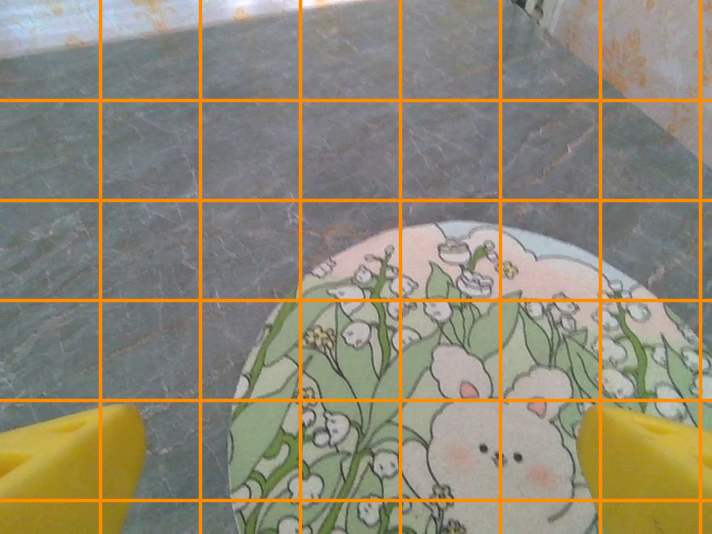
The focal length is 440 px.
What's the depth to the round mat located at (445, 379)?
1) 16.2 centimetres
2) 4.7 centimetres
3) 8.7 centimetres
1) 16.2 centimetres
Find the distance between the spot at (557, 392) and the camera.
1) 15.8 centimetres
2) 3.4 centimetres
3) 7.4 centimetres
1) 15.8 centimetres
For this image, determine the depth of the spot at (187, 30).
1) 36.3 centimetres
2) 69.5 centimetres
1) 36.3 centimetres
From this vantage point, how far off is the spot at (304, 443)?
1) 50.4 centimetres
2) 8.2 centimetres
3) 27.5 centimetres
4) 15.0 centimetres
4) 15.0 centimetres
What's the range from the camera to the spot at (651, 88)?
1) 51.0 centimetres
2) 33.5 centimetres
2) 33.5 centimetres
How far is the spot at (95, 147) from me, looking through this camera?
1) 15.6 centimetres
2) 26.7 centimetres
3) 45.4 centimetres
2) 26.7 centimetres
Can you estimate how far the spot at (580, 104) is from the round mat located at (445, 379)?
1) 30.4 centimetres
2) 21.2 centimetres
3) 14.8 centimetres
2) 21.2 centimetres
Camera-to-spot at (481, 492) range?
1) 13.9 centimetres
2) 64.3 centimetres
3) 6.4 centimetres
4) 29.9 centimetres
1) 13.9 centimetres
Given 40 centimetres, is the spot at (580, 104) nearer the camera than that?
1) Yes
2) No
1) Yes
